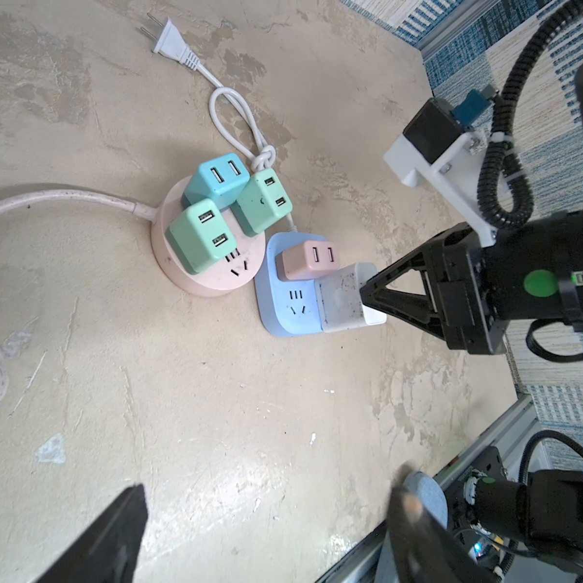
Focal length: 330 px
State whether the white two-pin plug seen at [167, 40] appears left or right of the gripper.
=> From what I can see, left.
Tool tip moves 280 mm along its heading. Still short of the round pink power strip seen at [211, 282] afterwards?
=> nope
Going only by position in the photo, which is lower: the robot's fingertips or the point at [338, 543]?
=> In the photo, the point at [338, 543] appears lower than the robot's fingertips.
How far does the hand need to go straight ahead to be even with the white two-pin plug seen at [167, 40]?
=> 33 cm or so.
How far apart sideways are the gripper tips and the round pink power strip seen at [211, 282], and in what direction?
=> 4 cm to the left to line up with the round pink power strip seen at [211, 282].
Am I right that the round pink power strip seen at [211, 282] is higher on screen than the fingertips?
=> Yep.
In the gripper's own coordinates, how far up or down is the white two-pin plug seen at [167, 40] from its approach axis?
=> The gripper's vertical error to the white two-pin plug seen at [167, 40], expressed in its own frame, is 14 cm up.
